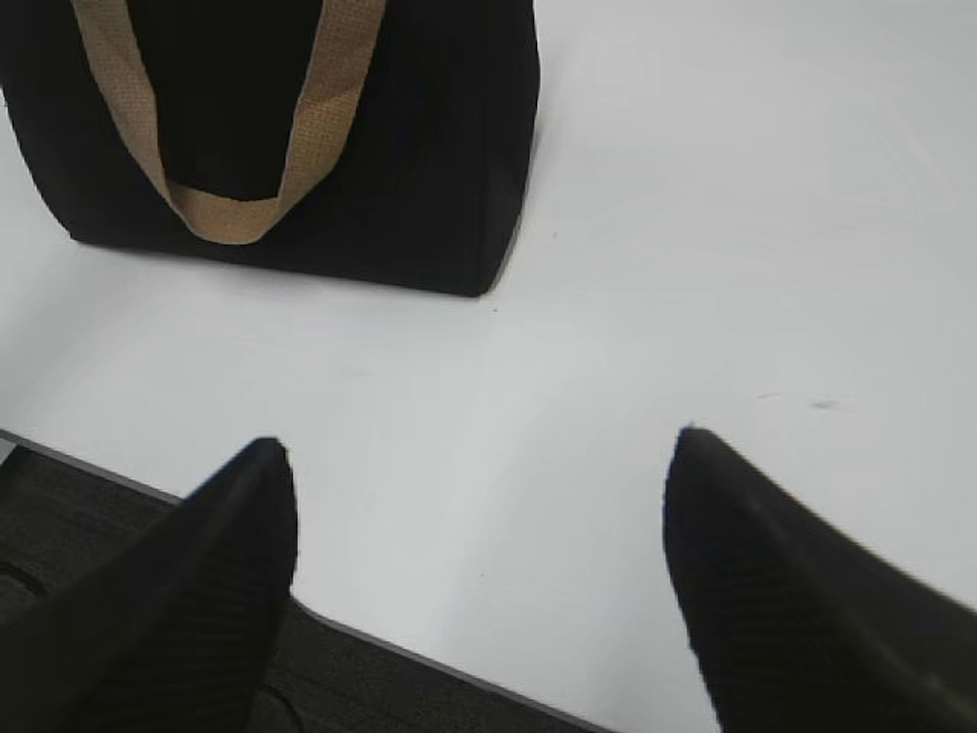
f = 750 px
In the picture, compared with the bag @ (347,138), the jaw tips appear lower.
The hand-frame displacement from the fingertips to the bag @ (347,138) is 59 mm to the left, 13 mm up and 260 mm forward.
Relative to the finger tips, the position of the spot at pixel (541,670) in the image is lower.
